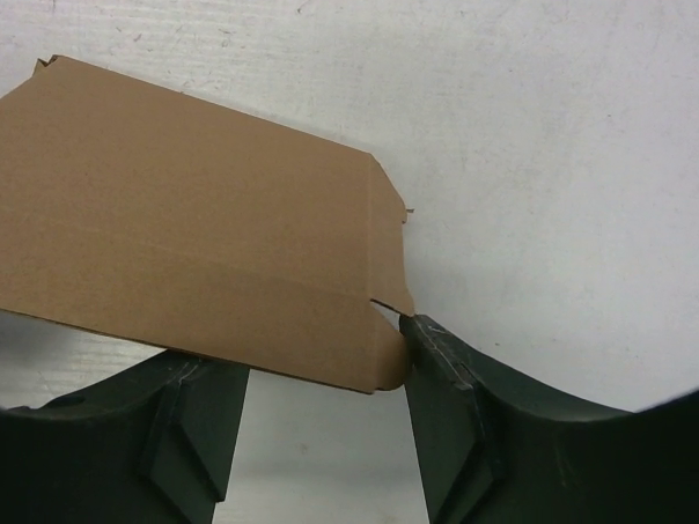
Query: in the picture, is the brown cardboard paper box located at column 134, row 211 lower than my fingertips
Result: no
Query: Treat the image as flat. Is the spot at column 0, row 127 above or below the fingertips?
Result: above
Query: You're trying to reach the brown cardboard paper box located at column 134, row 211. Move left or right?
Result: left
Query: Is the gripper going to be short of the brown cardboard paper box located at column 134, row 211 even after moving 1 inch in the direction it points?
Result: no
